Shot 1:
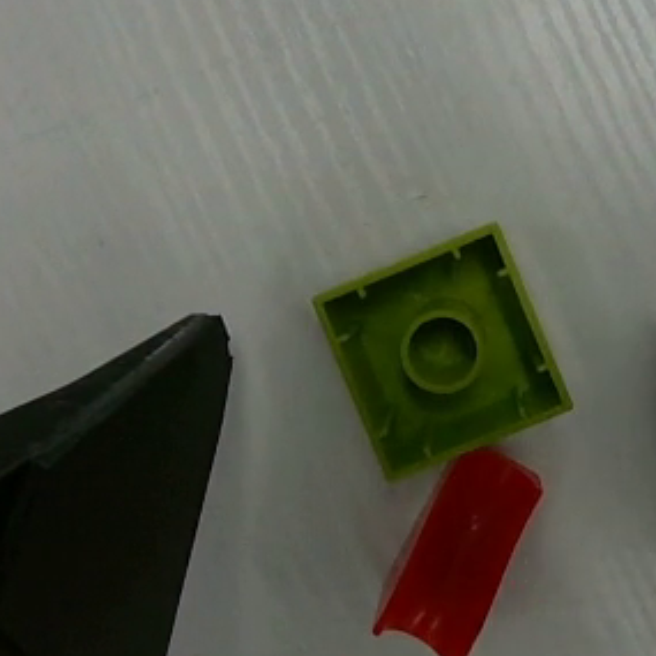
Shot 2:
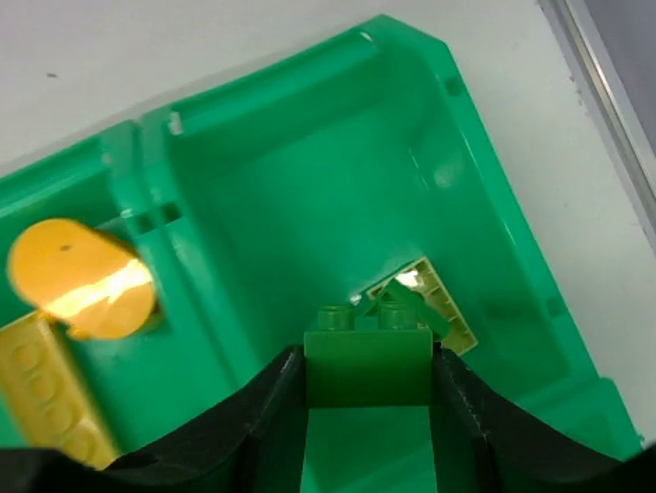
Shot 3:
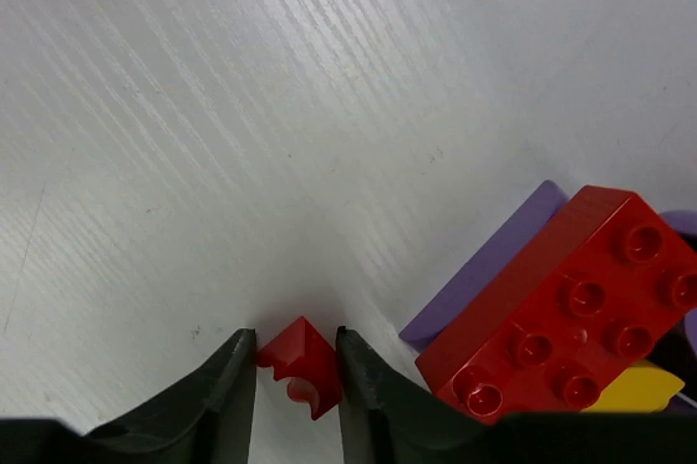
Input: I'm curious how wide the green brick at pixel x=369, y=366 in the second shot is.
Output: I'd say 3.2 centimeters.
